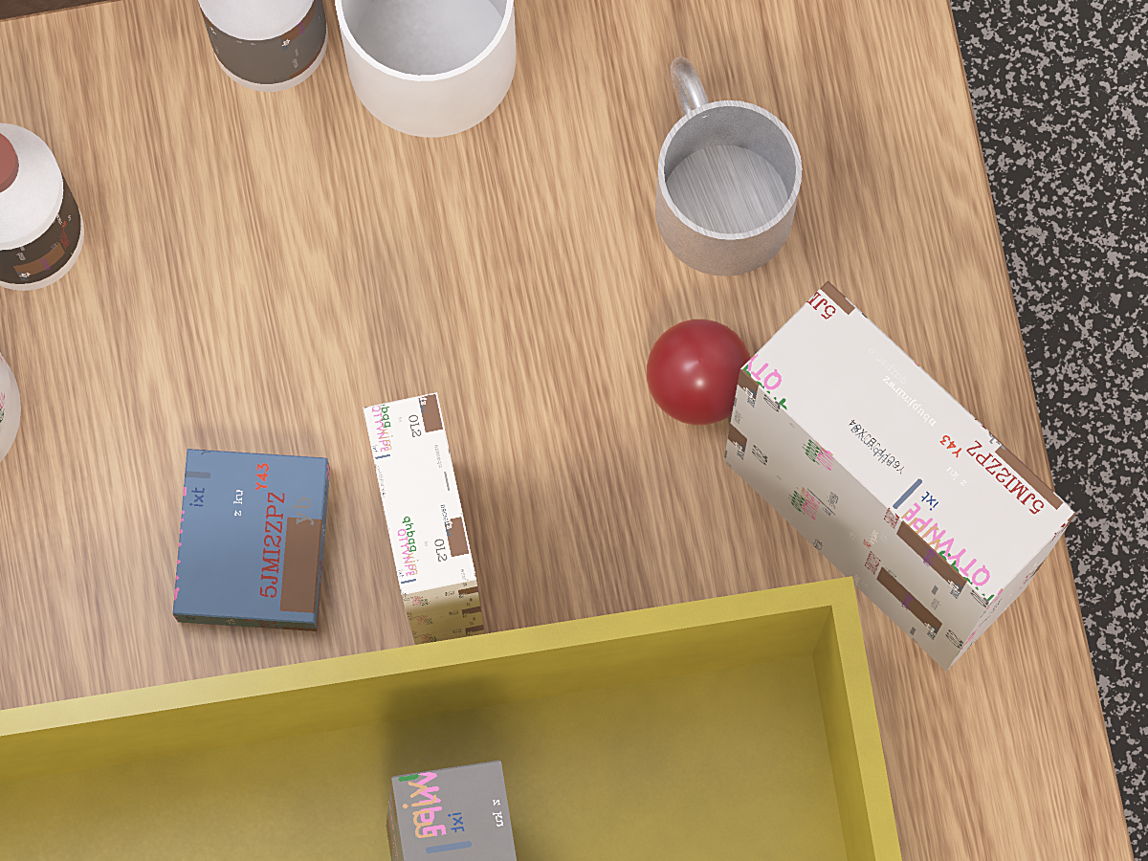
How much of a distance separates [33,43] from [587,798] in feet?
1.64

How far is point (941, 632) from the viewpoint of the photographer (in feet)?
6.71

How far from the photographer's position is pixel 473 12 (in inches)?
86.11

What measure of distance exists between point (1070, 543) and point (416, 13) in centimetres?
82.9

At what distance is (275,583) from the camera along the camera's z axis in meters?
2.10

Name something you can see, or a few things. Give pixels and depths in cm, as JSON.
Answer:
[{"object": "box", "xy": [425, 518], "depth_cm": 195.8}]

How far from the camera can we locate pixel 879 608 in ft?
6.98

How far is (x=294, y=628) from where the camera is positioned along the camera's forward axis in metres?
2.12

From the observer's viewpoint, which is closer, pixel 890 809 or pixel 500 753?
pixel 890 809

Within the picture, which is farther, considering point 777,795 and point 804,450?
point 777,795

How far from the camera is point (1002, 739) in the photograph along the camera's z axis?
211.5cm

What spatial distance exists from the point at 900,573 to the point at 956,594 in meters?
0.07

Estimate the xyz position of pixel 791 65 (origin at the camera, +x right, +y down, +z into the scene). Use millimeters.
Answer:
(116, -194, 2185)

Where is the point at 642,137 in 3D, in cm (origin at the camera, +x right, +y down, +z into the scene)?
(3.6, -15.5, 217.8)

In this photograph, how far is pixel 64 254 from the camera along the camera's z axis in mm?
2136

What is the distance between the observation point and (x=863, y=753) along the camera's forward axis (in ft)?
6.38

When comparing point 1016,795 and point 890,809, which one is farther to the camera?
point 1016,795

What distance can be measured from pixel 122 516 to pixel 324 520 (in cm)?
10.6
